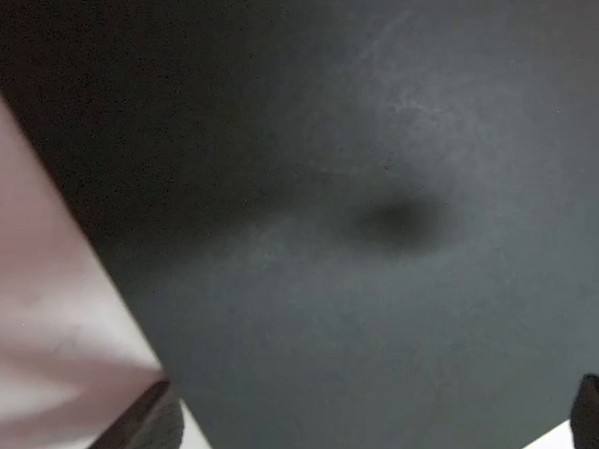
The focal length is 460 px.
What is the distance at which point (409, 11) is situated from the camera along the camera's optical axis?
6.9 cm

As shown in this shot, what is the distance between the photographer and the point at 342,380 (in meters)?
0.124

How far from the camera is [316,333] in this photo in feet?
0.360

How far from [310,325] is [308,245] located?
0.022 m

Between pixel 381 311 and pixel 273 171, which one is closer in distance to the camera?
pixel 273 171

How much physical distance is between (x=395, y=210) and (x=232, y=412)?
0.190 feet

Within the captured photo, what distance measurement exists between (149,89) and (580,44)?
0.081 meters

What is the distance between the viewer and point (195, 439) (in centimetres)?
11.7

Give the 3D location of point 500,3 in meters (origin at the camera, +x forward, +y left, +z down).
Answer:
(0.072, -0.036, -0.037)

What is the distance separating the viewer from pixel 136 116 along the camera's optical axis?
2.72 inches

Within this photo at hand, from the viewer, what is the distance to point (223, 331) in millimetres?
100

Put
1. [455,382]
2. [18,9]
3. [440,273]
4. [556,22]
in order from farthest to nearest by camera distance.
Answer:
[455,382]
[440,273]
[556,22]
[18,9]

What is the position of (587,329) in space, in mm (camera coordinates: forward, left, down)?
(157, -103, 35)

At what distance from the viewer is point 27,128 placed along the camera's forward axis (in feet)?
0.217

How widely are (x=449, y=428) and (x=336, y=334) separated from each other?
76mm

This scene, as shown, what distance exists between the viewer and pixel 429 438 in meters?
0.159

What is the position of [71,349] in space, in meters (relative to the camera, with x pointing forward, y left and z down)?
(0.091, 0.038, 0.019)

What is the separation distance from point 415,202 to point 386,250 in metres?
0.012

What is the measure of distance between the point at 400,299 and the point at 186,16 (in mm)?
78

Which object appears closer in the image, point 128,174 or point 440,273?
point 128,174

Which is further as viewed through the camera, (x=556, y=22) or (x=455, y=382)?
(x=455, y=382)

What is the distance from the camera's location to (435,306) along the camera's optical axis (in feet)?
0.389

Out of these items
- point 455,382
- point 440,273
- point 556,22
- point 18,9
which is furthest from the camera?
point 455,382
